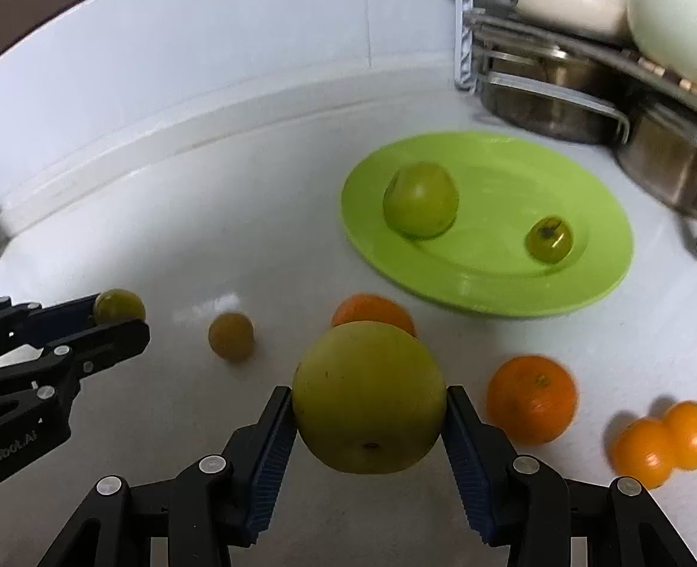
Distance of the surface at [382, 89] relative to the surface at [613, 310]? Measure in millimeters. Reply in plain English. Roughly 396 mm in a straight line.
I'd like to know which is nearer the camera: the surface at [205, 449] or the surface at [558, 386]. Reply in plain English. the surface at [558, 386]
The surface at [382, 89] closer than 200 mm to the lens? Nope
